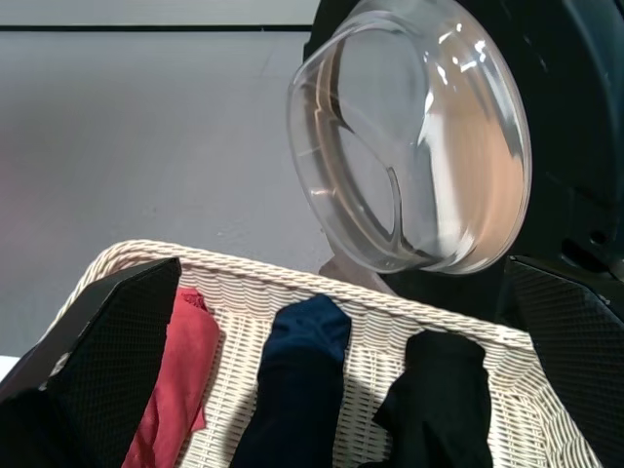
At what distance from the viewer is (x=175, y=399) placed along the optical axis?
300 millimetres

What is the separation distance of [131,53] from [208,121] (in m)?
0.810

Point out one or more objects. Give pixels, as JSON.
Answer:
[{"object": "clear glass door", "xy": [420, 145]}]

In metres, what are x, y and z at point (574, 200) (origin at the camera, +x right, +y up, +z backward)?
(0.186, 0.023, -0.266)

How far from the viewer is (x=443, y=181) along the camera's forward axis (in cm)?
32.9

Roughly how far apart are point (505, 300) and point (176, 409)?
0.308 metres

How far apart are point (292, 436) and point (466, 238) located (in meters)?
0.222

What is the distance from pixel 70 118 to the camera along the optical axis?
1.391 meters

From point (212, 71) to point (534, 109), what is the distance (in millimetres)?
1560

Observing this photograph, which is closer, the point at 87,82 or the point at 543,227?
the point at 543,227

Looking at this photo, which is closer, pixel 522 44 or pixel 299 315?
pixel 522 44

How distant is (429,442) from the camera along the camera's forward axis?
28.2cm

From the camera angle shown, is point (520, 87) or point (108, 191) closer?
point (520, 87)

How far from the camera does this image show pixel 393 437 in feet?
1.020

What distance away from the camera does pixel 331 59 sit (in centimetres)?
39.7

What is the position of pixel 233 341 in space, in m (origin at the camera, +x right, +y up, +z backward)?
(-0.075, -0.106, -0.375)

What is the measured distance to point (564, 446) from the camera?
0.326m

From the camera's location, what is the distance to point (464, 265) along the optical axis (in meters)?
0.379
